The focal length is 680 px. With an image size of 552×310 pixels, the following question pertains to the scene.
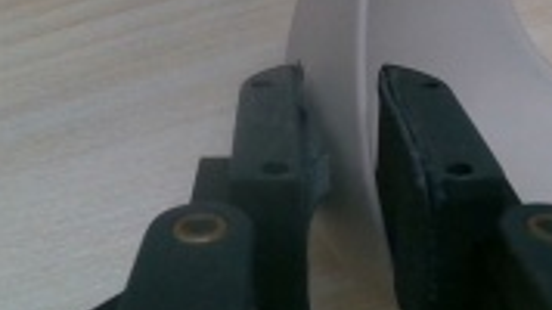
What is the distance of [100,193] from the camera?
14.5 centimetres

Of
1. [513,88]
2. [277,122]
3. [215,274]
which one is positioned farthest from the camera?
[513,88]

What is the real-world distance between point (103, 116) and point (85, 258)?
3.1 centimetres

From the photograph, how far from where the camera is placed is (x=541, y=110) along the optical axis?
14.5 cm

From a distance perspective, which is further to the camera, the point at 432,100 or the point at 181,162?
the point at 181,162

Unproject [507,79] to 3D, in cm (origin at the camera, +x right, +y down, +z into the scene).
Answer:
(5.1, -1.7, 14.6)

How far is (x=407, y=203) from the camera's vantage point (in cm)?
8.5

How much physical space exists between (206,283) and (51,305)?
0.085 meters

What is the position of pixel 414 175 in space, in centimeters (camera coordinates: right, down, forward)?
(1.7, 0.2, 8.2)

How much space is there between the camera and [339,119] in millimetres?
98

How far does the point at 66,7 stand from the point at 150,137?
0.125ft

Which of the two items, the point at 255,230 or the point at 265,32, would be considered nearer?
the point at 255,230

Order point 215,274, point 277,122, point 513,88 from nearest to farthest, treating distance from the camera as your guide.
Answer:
point 215,274 < point 277,122 < point 513,88

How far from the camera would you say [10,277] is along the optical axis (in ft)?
0.457

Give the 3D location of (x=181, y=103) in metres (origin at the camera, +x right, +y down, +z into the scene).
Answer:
(-0.021, -0.012, 0.152)

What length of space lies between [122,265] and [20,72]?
0.049 meters

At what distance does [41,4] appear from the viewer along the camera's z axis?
0.508ft

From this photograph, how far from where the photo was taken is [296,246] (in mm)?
77

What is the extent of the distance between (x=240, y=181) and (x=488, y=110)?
0.084 m

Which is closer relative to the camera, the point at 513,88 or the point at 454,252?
the point at 454,252

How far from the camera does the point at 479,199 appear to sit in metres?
0.076

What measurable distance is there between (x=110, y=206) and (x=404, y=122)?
7.7 cm

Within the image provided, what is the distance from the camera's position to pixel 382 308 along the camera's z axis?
14.4 cm
